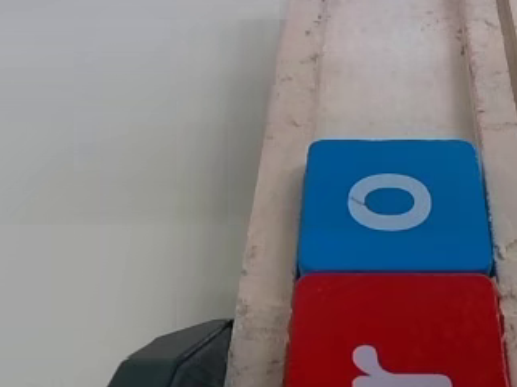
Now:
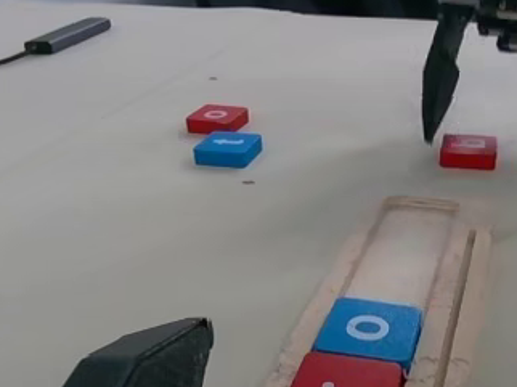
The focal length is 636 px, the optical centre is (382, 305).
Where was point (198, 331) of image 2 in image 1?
on the gripper
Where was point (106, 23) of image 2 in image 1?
out of view
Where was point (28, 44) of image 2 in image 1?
out of view
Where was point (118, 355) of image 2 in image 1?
on the gripper
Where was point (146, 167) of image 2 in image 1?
out of view
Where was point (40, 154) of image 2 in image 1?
out of view
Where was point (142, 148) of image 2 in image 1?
out of view
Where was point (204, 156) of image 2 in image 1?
out of view
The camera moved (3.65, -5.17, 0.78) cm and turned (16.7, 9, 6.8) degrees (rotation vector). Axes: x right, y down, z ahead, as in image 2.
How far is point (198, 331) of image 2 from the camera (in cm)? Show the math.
Match in image 1: it moves with the camera, so can't triangulate
Depth ≈ 9.7 cm
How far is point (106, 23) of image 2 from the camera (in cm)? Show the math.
Match in image 1: out of view, so can't triangulate
Depth ≈ 67.4 cm
